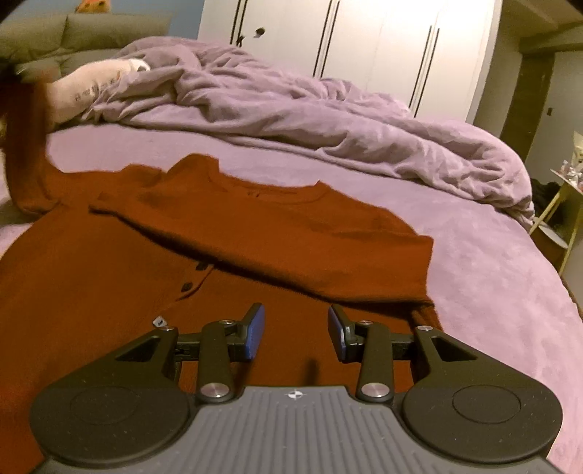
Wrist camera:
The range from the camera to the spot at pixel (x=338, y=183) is 48.8 centimeters.
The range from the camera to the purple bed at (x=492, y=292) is 29.2 centimeters.
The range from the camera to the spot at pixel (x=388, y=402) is 5.3 centimeters.
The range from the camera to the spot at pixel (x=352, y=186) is 49.2 centimeters.
